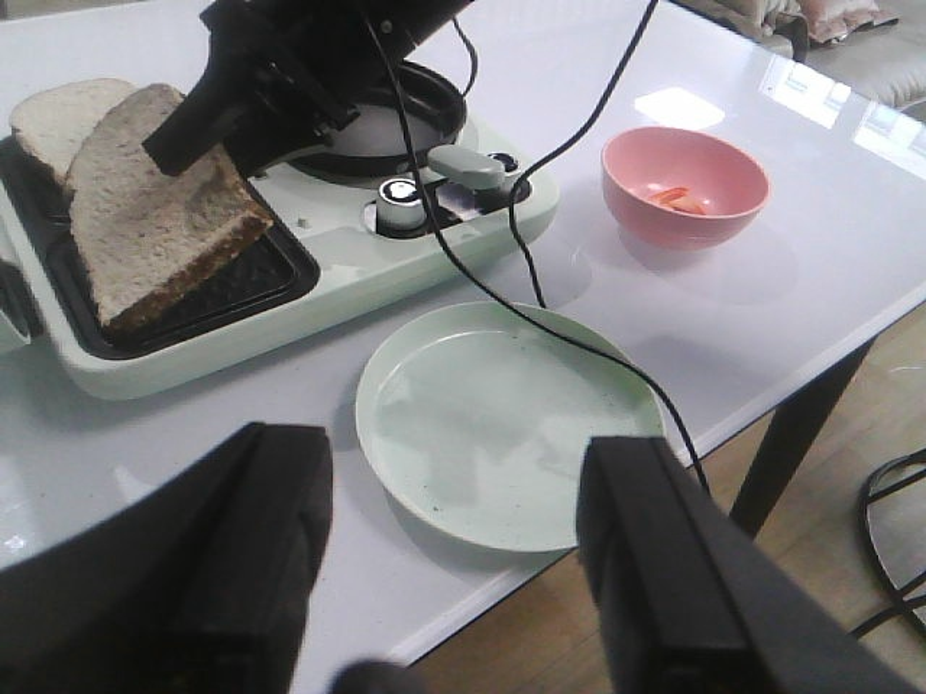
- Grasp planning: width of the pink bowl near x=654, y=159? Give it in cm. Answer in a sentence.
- The pink bowl near x=654, y=159 is approximately 13.2 cm in width.
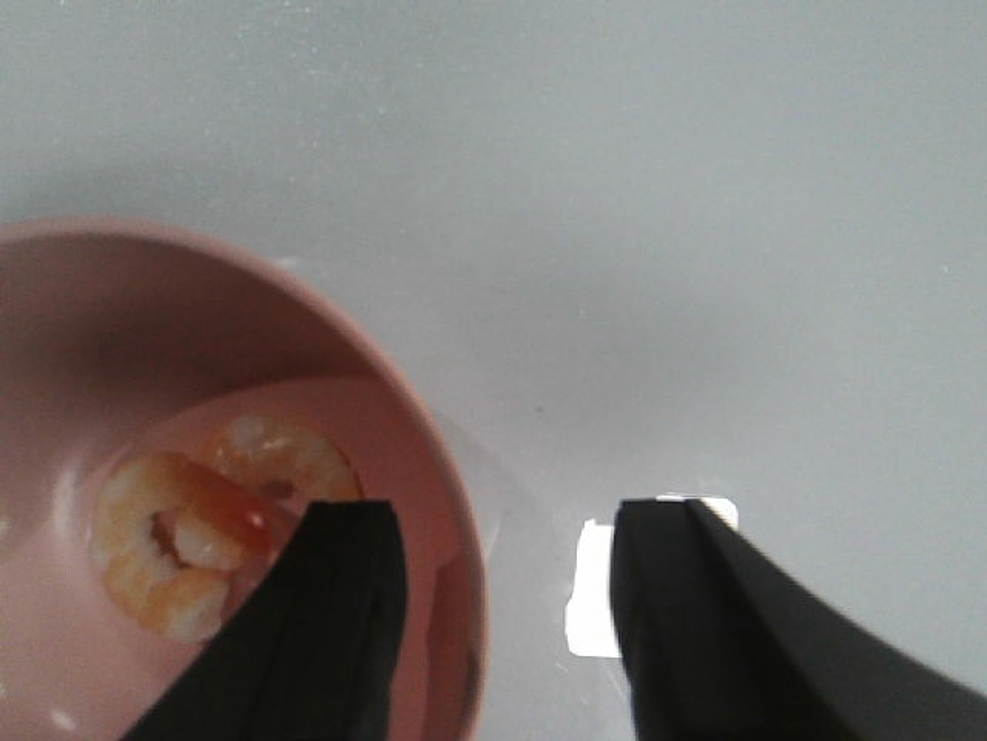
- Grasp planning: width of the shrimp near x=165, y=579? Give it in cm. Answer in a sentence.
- The shrimp near x=165, y=579 is approximately 3.7 cm in width.
